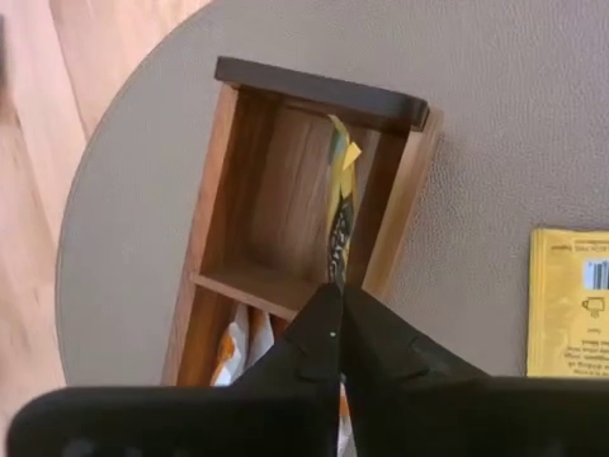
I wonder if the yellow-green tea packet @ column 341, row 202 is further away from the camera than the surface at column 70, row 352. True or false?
False.
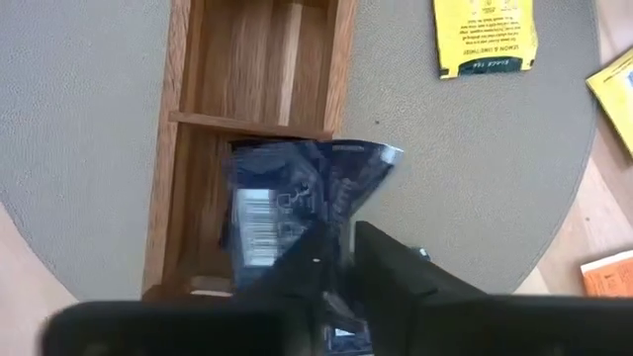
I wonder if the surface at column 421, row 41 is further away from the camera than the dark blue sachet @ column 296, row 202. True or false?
True.
